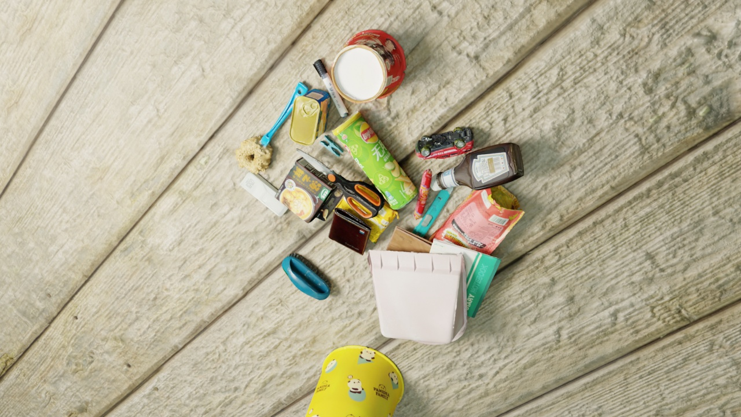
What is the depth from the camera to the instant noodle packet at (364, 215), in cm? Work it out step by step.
Edge pixels: (344, 194), (384, 231)
Actual size parallel to the image plane ≈ 12.3 cm
Size in pixels = √((384 − 344)² + (231 − 194)²) = 54 px
Focal length ≈ 530 px
Depth = focal length × actual size / size in pixels = 530 × 12.3 / 54 = 120.7 cm
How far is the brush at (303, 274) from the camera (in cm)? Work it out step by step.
Edge pixels: (284, 258), (326, 298)
Actual size parallel to the image plane ≈ 14.2 cm
Size in pixels = √((326 − 284)² + (298 − 258)²) = 58 px
Depth = focal length × actual size / size in pixels = 530 × 14.2 / 58 = 129.8 cm
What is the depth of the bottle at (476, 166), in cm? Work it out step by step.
Edge pixels: (431, 182), (522, 160)
Actual size parallel to the image plane ≈ 18.8 cm
Size in pixels = √((522 − 431)² + (182 − 160)²) = 94 px
Depth = focal length × actual size / size in pixels = 530 × 18.8 / 94 = 106.0 cm
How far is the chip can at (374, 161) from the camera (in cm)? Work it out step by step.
Edge pixels: (344, 121), (409, 202)
Actual size parallel to the image plane ≈ 22.0 cm
Size in pixels = √((409 − 344)² + (202 − 121)²) = 104 px
Depth = focal length × actual size / size in pixels = 530 × 22.0 / 104 = 112.1 cm
